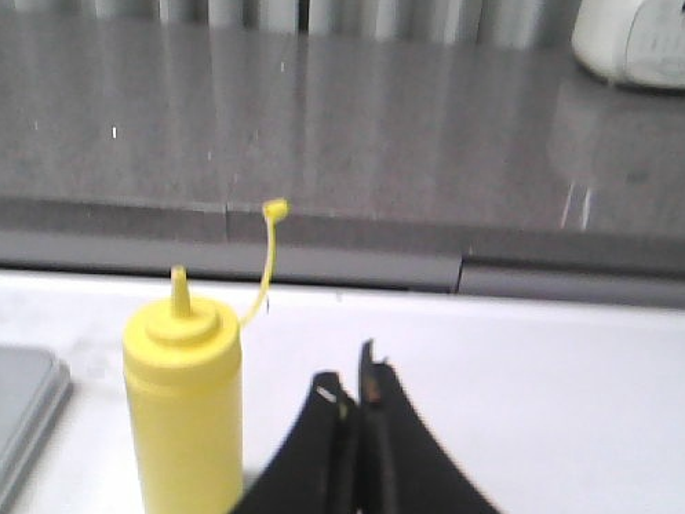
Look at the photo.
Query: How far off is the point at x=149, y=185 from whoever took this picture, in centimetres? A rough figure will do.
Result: 63 centimetres
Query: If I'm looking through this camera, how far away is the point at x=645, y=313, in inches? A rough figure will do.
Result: 26 inches
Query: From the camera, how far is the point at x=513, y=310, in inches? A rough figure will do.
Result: 26 inches
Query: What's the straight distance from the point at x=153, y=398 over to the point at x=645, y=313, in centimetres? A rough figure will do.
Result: 51 centimetres
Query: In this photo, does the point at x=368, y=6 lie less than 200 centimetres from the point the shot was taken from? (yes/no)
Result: Yes
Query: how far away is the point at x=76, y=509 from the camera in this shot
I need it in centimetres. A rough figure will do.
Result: 45 centimetres
